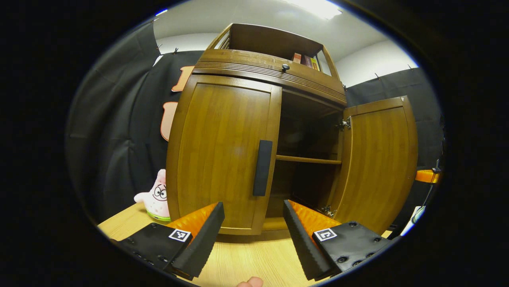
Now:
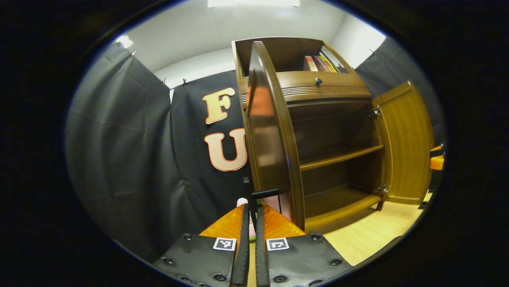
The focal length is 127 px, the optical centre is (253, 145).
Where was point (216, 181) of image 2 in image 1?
[159, 151]
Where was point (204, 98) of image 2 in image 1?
[182, 68]
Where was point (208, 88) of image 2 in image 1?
[191, 61]
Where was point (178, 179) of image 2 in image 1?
[125, 138]
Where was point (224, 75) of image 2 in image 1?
hidden
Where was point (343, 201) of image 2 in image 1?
[276, 210]
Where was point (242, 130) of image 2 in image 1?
hidden
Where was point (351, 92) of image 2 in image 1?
[322, 91]
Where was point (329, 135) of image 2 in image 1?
[285, 136]
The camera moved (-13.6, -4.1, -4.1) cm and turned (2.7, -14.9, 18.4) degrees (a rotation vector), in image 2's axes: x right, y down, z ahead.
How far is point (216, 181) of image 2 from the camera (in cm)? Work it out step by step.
Match in image 1: (159, 151)
Lens distortion: too large to triangulate
Estimated depth ≈ 86.2 cm
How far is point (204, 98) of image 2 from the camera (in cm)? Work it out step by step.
Match in image 1: (182, 68)
Lens distortion: too large to triangulate
Estimated depth ≈ 93.0 cm
